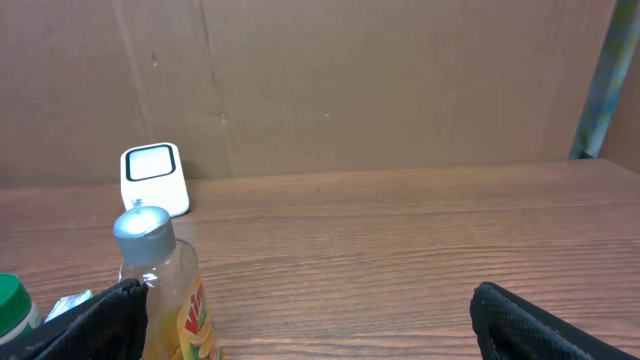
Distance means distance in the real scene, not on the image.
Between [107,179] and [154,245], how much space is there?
1.864 feet

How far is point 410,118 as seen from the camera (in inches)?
23.32

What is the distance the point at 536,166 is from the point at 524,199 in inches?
6.13

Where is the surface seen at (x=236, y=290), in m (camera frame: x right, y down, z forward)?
(-0.089, 0.124, 0.358)

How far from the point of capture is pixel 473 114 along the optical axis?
589 millimetres

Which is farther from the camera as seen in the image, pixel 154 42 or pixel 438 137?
pixel 438 137

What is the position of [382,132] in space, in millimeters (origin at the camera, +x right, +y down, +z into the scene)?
(122, -85, 604)

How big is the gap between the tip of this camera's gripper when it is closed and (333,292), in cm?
26.7

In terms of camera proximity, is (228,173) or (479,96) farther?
(228,173)

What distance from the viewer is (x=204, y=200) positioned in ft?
1.83

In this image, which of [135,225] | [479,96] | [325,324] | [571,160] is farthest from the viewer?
[571,160]

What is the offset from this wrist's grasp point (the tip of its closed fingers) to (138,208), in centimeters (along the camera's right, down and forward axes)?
(-10.9, -1.6, 10.2)

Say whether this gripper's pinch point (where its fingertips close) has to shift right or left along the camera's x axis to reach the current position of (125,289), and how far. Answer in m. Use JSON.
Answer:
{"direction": "left", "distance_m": 0.051}

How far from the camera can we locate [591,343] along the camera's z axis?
0.06 meters

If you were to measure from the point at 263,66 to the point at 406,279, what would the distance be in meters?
0.41

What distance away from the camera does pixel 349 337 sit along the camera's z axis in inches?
11.61

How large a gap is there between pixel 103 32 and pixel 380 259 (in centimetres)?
56.5

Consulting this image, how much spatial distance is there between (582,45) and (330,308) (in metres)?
0.60

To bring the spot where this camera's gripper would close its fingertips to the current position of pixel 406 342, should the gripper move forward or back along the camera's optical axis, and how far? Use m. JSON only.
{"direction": "forward", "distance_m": 0.192}

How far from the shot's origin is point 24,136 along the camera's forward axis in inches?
24.08

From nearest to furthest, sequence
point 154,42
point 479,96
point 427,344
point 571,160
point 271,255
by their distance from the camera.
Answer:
point 427,344 → point 271,255 → point 154,42 → point 479,96 → point 571,160

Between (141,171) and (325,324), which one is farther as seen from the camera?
(141,171)

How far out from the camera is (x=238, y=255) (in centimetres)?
41.4

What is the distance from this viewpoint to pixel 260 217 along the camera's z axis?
497 mm

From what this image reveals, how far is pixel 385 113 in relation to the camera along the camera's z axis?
0.59m

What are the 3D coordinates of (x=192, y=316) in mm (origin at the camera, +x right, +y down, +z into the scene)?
(-82, 91, 212)

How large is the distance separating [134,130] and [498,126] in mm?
679
